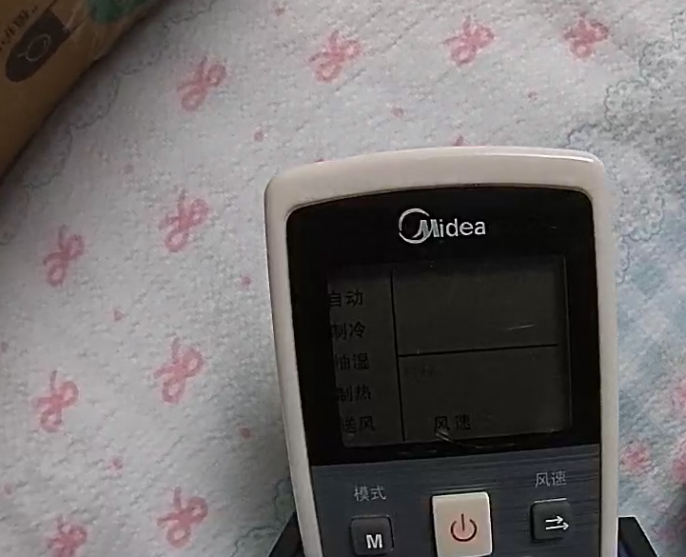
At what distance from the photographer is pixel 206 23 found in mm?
130

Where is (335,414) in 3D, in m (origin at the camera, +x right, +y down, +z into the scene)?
(-0.001, 0.020, 0.085)

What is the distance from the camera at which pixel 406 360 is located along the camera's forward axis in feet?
0.274

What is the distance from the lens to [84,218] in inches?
4.84

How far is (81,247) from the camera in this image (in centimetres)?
12.2

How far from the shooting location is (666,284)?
120mm

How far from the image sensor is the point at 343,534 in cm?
8.5

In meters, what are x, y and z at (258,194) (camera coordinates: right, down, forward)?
(-0.018, -0.018, 0.123)

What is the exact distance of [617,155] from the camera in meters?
0.125

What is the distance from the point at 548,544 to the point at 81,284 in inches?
4.17

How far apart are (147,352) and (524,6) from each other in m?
0.116

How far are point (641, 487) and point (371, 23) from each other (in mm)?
124

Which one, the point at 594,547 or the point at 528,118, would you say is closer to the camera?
the point at 594,547

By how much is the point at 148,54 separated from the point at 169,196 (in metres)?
0.038

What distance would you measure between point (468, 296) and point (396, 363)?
0.014 m

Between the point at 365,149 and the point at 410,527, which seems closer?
the point at 410,527

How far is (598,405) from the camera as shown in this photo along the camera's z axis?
0.080m

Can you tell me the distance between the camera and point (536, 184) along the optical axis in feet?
0.264

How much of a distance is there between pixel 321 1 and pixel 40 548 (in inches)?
5.47

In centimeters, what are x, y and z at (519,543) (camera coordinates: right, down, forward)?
(2.6, 4.0, 8.1)

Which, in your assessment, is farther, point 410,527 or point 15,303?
point 15,303
